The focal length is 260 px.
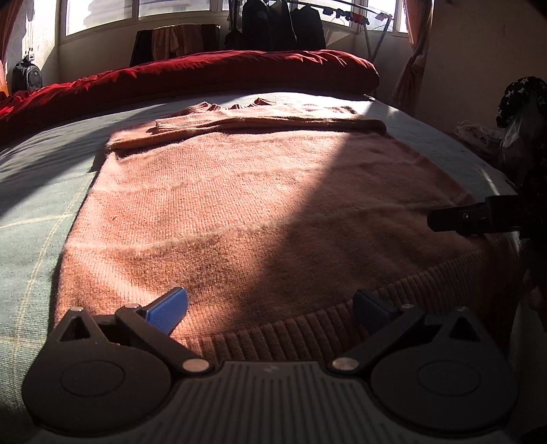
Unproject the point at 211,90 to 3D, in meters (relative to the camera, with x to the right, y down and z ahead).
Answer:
(-0.196, -0.461, 0.730)

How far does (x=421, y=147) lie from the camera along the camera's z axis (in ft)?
1.447

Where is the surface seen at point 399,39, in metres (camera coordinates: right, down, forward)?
(1.169, -1.742, 1.603)

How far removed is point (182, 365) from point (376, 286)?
139mm

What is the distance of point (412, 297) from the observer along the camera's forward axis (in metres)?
0.155

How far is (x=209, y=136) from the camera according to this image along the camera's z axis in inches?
12.99

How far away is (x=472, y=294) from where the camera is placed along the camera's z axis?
0.536 feet

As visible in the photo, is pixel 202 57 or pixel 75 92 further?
pixel 202 57

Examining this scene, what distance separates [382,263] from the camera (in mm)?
176

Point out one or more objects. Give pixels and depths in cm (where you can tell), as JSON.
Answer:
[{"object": "rolled red duvet", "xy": [204, 75], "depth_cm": 70.2}, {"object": "grey-green checked bedsheet", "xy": [37, 204]}, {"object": "salmon-pink knit sweater", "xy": [239, 191], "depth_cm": 23.6}]

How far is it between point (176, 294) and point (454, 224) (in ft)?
0.663

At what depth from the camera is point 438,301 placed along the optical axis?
0.155 metres

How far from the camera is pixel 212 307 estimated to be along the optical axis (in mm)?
141

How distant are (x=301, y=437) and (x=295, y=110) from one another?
488 millimetres

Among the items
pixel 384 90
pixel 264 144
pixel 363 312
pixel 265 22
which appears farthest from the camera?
pixel 384 90

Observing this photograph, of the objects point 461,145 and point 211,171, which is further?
point 461,145

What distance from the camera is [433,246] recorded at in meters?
0.194

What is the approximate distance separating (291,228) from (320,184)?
81 mm
